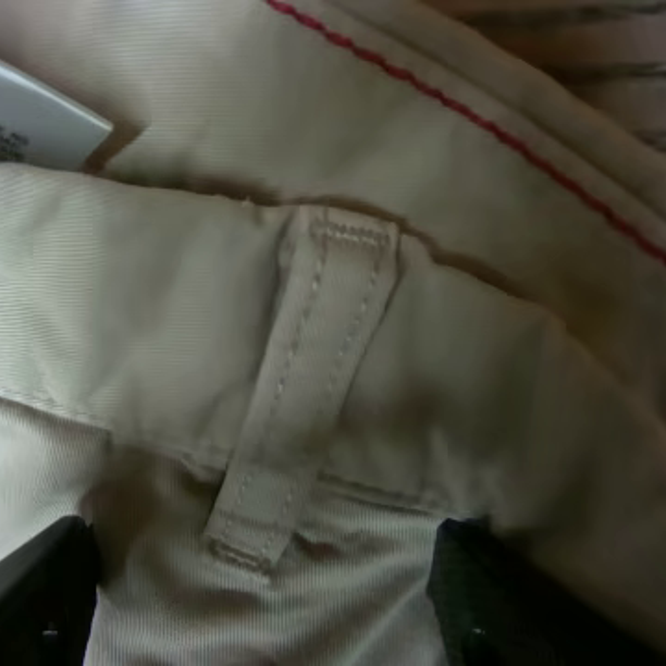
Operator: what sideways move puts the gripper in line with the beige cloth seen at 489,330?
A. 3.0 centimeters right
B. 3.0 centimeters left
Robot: A. 3.0 centimeters right
